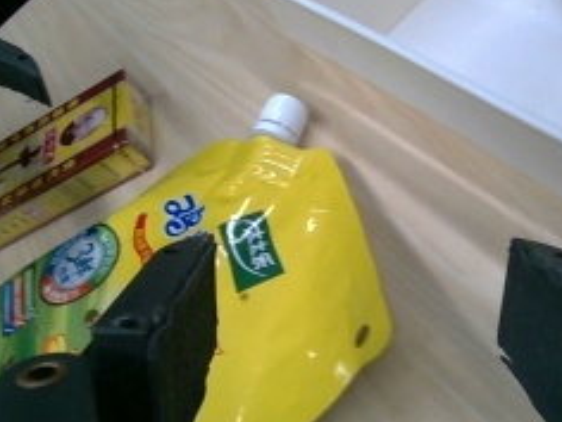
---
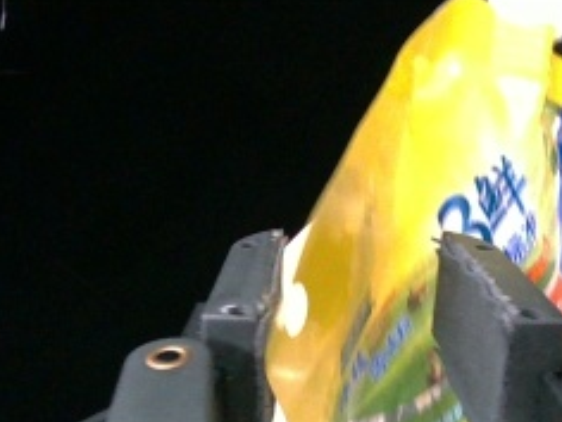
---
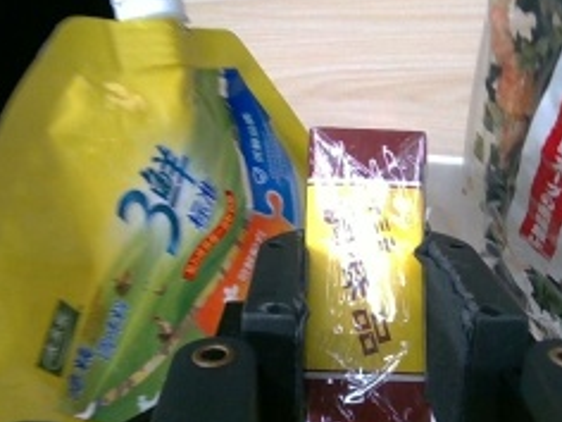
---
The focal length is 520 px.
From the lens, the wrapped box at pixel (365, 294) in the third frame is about 9.8 cm away.
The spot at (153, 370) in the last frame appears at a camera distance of 15.4 cm.
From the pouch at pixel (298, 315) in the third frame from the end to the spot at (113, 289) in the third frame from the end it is 8.9 cm.
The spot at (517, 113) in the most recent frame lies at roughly 13.1 cm from the camera.
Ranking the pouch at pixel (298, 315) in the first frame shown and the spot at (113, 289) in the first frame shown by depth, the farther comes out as the spot at (113, 289) in the first frame shown.
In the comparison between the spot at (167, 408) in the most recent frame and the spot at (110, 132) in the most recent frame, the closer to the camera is the spot at (167, 408) in the most recent frame.
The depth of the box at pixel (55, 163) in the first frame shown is 27.9 cm.
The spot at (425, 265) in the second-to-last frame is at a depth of 10.0 cm.
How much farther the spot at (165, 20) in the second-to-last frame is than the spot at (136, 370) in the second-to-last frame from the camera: 84.7 cm.
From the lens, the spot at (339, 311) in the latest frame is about 9.7 cm away.
